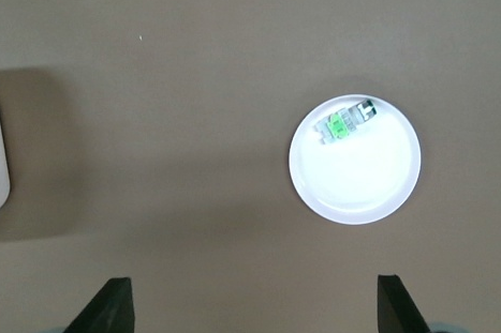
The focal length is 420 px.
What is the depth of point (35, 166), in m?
0.62
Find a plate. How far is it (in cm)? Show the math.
Pixel: (357, 179)
Opposite edges: (289, 159), (420, 159)
Span in pixels = 420 - 289 = 131 px
Real span ≈ 18.3 cm
Distance from the camera = focal length × real span / span in pixels = 420 × 18.3 / 131 = 58.7 cm
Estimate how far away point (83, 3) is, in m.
0.59
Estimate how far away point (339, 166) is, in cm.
60.0
